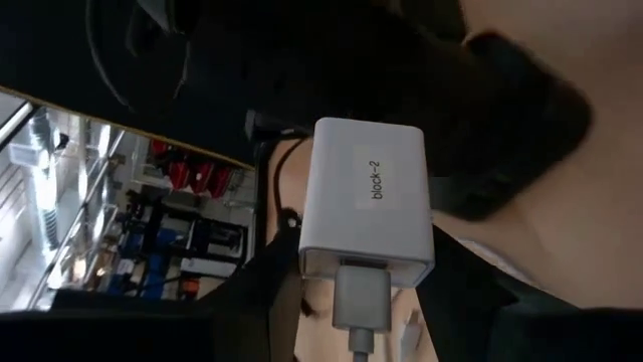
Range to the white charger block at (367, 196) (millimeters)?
~89 mm
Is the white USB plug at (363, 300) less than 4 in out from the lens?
Yes
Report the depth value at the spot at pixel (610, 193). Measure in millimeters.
~121 mm
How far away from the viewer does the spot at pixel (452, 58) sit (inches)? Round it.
~6 in
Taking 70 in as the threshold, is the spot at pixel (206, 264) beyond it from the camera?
Yes
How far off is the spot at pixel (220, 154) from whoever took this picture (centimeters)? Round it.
~137 cm
